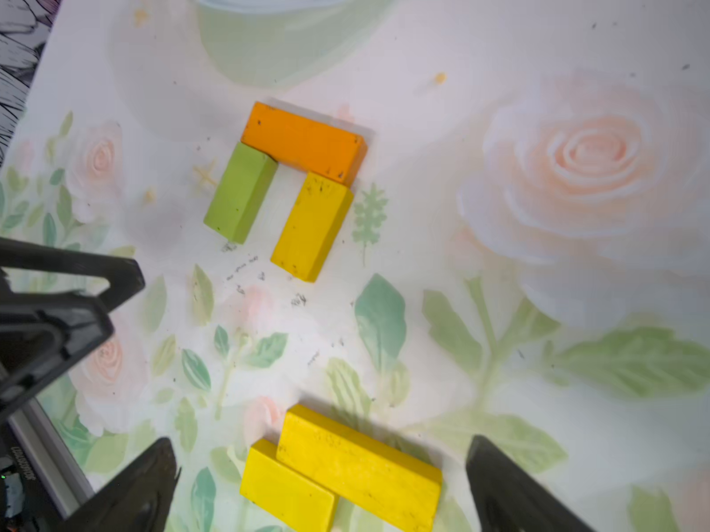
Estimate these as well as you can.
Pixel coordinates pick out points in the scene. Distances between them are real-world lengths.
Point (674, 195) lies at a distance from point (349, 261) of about 154 millimetres.
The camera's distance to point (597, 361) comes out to 154 millimetres.
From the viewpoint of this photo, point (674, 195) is 153 millimetres away.
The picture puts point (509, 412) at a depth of 161 millimetres.
